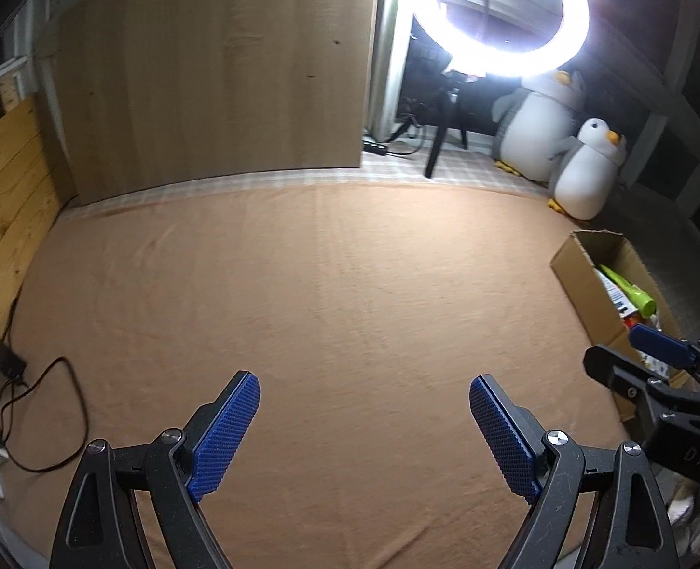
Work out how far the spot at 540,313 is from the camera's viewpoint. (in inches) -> 12.0 inches.
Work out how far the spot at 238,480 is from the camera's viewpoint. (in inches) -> 7.4 inches.
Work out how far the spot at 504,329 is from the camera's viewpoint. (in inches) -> 11.4 inches.
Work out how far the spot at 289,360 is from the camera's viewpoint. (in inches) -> 10.1 inches.
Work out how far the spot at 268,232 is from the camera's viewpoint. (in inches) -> 13.9 inches.
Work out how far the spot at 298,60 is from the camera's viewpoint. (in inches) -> 13.0 inches.
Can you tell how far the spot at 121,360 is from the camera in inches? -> Close to 9.3 inches.
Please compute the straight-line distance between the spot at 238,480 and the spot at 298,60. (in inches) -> 19.5 inches or so.
